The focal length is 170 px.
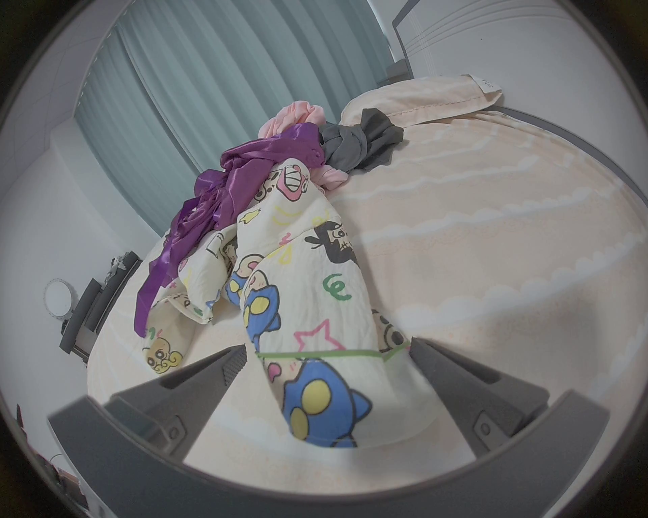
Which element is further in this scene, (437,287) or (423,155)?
(423,155)

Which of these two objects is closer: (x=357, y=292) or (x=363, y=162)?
(x=357, y=292)

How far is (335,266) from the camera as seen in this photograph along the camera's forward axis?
4.28 inches

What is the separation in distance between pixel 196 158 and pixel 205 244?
167.8 centimetres

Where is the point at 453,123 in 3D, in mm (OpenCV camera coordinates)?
(296, -309, 271)

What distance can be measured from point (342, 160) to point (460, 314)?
23.0 centimetres

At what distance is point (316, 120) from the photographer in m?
0.247

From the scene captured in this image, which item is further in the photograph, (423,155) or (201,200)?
(423,155)

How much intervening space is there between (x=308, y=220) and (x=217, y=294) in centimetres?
10.4

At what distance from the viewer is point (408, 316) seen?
0.095 m

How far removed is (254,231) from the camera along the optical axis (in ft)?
0.452

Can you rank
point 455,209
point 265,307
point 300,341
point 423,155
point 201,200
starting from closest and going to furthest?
point 300,341, point 265,307, point 455,209, point 201,200, point 423,155

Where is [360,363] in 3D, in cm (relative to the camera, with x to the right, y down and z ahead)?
(1.5, 4.1, 6.2)

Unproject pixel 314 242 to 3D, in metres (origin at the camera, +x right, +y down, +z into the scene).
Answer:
(-0.006, -0.012, 0.125)

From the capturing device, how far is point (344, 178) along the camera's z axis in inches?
9.14

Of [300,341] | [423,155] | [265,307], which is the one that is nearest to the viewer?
[300,341]

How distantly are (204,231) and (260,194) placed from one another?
8.3 centimetres

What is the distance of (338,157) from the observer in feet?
0.737

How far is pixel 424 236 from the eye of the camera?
0.424 ft

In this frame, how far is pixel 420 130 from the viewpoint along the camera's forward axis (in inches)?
11.45

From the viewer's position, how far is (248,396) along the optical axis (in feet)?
0.308

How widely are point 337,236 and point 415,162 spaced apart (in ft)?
0.630

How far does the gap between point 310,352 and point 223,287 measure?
0.381 feet
